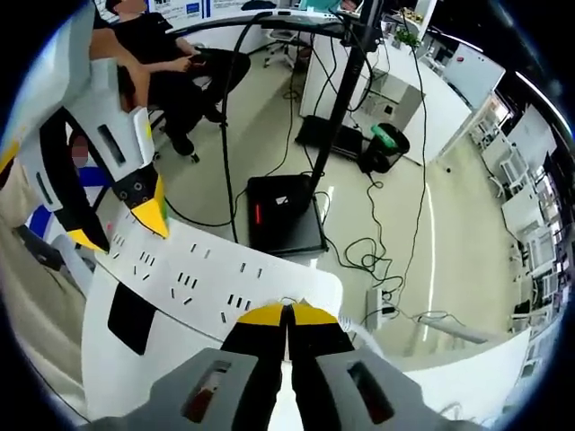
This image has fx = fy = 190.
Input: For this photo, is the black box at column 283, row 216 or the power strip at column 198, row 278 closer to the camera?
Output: the power strip
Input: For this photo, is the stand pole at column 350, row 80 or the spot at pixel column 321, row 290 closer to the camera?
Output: the spot at pixel column 321, row 290
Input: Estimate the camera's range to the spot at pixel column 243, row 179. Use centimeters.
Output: 108 centimeters
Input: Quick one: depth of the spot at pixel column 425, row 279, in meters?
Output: 0.90 meters
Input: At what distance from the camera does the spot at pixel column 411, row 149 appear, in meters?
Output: 1.24 meters
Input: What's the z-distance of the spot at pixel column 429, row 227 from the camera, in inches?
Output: 42 inches
